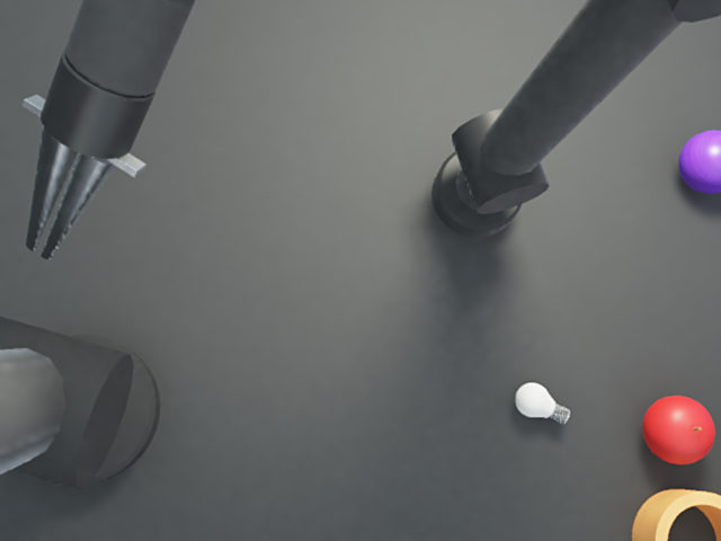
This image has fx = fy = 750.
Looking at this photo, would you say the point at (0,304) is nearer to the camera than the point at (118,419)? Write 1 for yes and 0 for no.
0
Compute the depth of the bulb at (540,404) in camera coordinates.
73cm
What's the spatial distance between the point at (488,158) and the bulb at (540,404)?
24cm
